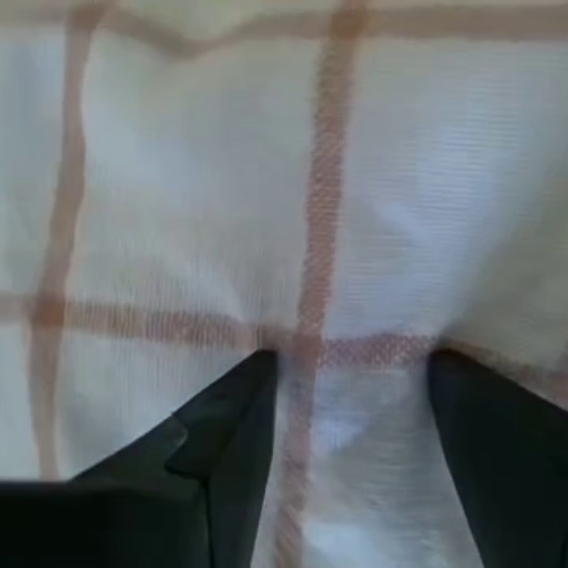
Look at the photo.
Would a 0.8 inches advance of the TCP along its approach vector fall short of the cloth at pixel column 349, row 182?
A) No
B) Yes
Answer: A) No
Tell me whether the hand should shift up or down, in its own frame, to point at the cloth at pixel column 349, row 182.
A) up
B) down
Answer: A) up
